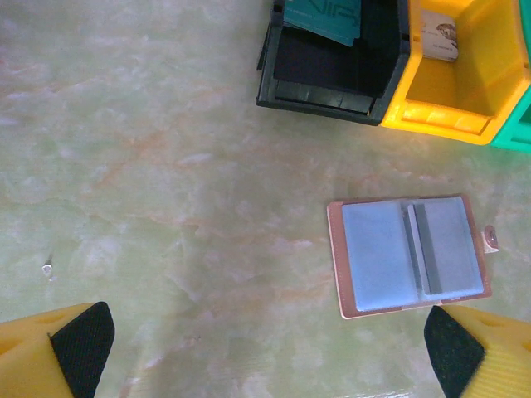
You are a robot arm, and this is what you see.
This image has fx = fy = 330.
<question>right shift needed to reach the black bin at (314, 75)?</question>
<answer>yes</answer>
<question>Left/right offset of the orange bin at (461, 99) with respect to the end effector?</question>
<answer>right: 0.211 m</answer>
<question>would 0.4 m of forward travel leave the gripper short of the orange bin at (461, 99)</question>
<answer>no</answer>
<question>How far must I push the gripper forward so the fingertips line up with the black bin at (314, 75)?</question>
<answer>about 0.288 m</answer>
